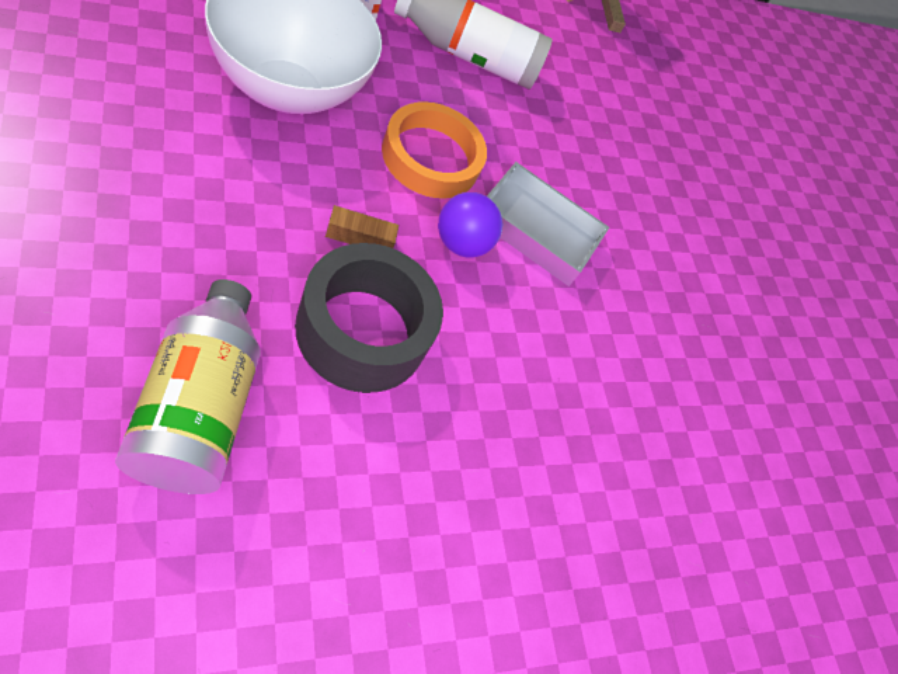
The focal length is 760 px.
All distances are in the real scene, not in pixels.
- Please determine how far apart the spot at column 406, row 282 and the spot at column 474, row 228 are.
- 8.3 centimetres
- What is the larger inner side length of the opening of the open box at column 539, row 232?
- 10.4 centimetres
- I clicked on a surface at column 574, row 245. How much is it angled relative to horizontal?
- 0 degrees
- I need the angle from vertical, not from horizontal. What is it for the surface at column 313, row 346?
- 0 degrees
